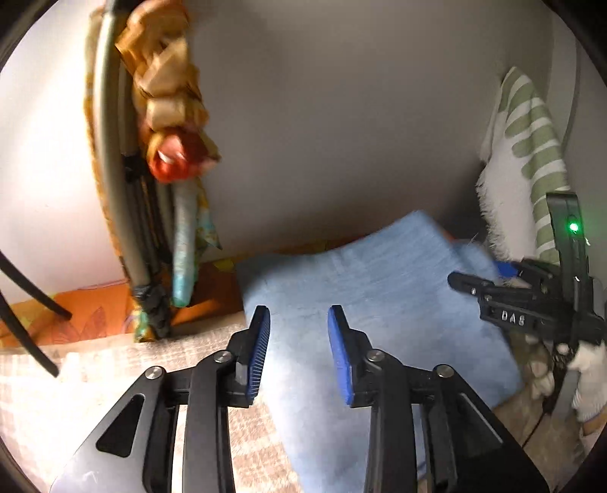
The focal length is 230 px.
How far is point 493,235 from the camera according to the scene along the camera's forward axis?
30.7 centimetres

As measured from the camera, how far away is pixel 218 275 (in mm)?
233

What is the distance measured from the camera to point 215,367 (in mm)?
70

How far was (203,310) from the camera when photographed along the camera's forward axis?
0.659 feet

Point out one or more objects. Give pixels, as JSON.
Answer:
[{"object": "pale checked bedcover", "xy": [114, 383]}, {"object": "light blue pants", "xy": [364, 288]}]

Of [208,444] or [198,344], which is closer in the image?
[208,444]

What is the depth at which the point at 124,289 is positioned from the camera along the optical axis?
200 mm

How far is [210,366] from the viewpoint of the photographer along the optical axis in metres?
0.070

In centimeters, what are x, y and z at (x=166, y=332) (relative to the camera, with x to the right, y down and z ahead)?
(-11.5, 6.9, 17.1)

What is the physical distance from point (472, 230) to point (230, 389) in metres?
0.485

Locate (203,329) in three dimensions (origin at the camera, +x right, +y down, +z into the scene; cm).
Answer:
(-8.4, 6.8, 18.7)

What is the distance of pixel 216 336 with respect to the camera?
18.5 cm

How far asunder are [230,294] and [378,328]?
0.141 m

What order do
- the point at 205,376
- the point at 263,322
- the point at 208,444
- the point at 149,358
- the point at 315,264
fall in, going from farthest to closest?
the point at 315,264
the point at 149,358
the point at 263,322
the point at 205,376
the point at 208,444

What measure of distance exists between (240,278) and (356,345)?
14.9cm

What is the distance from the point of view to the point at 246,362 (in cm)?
7.5

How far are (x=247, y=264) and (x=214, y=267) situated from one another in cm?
4.5

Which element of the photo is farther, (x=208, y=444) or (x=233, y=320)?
(x=233, y=320)
